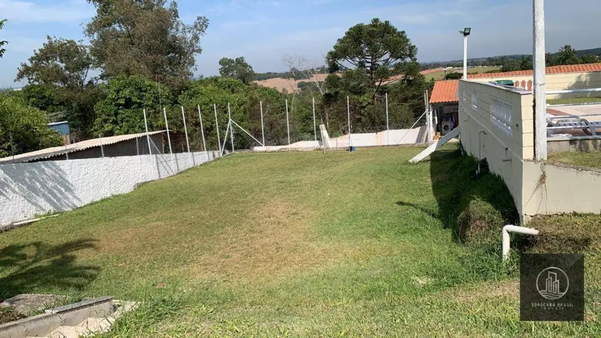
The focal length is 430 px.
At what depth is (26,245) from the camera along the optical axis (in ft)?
25.2

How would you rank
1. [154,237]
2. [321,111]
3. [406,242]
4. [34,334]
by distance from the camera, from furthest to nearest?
1. [321,111]
2. [154,237]
3. [406,242]
4. [34,334]

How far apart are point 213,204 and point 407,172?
450 centimetres

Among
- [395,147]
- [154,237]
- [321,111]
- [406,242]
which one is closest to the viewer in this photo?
[406,242]

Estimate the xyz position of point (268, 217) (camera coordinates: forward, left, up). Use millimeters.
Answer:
(8000, 602, -900)

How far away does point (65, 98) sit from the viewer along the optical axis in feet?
90.5

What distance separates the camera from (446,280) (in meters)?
3.99

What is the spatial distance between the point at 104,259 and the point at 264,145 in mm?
14186

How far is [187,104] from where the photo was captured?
76.1 ft

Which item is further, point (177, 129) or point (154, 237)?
point (177, 129)

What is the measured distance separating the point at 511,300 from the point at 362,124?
60.2 ft

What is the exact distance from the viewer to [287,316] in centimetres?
350

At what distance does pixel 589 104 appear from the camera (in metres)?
6.48

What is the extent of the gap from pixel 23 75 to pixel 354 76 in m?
21.6

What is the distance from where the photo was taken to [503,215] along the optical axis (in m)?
4.65

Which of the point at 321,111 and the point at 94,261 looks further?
the point at 321,111

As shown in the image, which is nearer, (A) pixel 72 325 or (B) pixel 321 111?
(A) pixel 72 325

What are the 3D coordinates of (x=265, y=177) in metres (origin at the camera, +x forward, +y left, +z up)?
(12.75, 1.02, -0.24)

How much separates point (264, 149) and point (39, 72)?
17.4m

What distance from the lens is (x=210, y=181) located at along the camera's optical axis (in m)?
13.1

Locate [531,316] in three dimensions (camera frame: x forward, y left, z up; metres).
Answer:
(2.80, -1.50, -0.96)

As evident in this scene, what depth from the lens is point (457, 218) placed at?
5.56m

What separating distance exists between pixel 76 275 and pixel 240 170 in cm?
918
